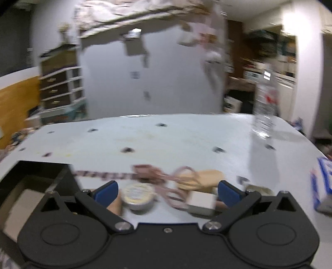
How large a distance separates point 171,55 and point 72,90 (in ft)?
2.579

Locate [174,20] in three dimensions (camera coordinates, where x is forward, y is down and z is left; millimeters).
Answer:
(841, -886, -37)

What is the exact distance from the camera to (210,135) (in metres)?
0.449

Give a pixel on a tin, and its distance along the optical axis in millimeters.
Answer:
[137, 195], 243 millimeters

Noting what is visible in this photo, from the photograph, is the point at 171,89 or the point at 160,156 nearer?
the point at 160,156

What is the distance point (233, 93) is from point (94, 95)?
1.120m

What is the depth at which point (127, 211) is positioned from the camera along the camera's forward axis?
0.233 metres

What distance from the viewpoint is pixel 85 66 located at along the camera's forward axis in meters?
1.031

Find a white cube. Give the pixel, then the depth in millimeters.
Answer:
[201,201], 221 millimeters

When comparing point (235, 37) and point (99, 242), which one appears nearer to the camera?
point (99, 242)

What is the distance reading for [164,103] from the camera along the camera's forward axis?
1174mm

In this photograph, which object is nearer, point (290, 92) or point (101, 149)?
point (101, 149)

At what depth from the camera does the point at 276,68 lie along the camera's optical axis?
2134 millimetres

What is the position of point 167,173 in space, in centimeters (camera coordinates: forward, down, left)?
(31.6, 6.1, 0.3)

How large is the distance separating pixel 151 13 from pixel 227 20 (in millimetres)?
2650

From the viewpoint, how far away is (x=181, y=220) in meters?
0.217

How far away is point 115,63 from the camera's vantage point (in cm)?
102.8

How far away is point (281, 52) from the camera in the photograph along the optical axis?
185.9 centimetres

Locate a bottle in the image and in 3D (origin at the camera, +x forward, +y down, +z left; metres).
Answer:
[265, 107], at (0.385, -0.107, -0.285)

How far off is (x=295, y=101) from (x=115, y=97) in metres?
1.979
